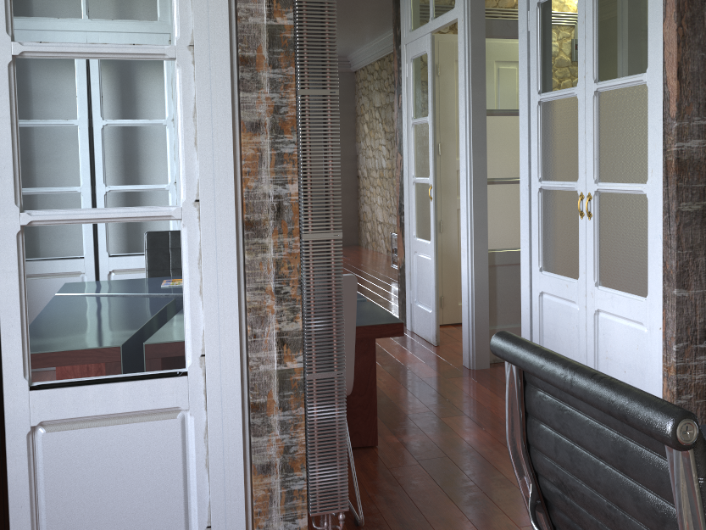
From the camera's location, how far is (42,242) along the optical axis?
1.98 meters

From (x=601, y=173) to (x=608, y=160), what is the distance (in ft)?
0.26

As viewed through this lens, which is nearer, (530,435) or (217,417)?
(530,435)

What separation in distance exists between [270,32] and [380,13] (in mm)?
6738

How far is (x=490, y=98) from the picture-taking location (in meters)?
4.63

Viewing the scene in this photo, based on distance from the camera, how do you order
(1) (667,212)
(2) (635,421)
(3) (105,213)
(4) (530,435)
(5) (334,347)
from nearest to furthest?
(2) (635,421)
(4) (530,435)
(3) (105,213)
(5) (334,347)
(1) (667,212)

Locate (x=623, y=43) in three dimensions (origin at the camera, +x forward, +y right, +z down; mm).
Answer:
(2959, 1098, -897)

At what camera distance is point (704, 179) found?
7.58 ft

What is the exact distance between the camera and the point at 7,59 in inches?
74.5

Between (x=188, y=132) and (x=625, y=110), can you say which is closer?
(x=188, y=132)

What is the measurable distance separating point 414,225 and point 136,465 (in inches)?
148

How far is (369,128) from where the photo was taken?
1119cm

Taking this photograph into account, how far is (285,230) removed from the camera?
6.87 feet

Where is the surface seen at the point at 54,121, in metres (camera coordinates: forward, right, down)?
(1.95, -0.77, -0.37)

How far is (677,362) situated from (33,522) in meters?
1.92

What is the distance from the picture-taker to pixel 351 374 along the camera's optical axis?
8.73 feet

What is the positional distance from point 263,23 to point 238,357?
3.02 ft

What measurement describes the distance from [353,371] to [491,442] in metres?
1.14

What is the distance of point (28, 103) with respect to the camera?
6.33ft

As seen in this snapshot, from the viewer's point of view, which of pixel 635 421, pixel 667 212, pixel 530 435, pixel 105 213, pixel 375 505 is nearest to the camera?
pixel 635 421

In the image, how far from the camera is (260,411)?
7.03 ft

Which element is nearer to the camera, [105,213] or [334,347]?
[105,213]

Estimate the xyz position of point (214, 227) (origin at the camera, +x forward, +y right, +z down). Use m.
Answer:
(2.06, -0.38, -0.10)
